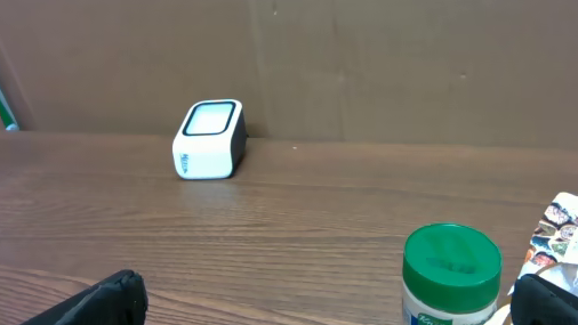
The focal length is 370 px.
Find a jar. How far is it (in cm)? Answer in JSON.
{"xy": [451, 256], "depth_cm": 24.9}
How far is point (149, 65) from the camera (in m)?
0.708
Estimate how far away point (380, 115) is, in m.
0.623
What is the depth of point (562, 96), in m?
0.537
